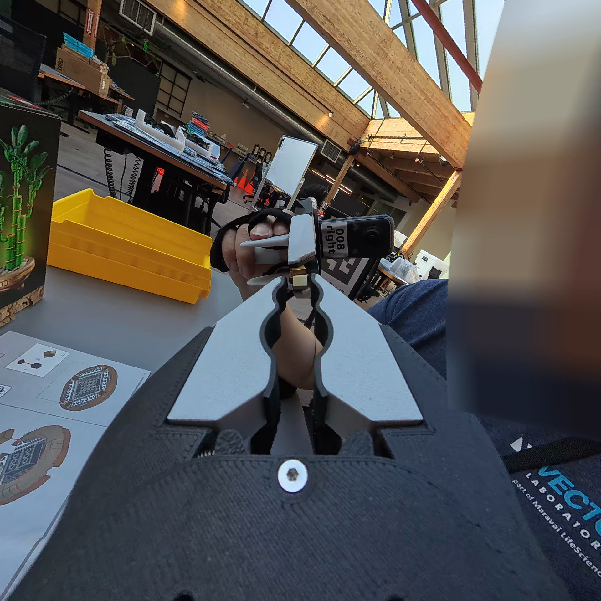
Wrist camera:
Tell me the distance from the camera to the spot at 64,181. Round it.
approximately 254cm

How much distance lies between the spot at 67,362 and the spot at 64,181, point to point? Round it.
approximately 328cm

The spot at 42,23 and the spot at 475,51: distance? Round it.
approximately 827cm

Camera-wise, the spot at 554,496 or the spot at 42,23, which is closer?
the spot at 554,496

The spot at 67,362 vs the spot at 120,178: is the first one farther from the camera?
no

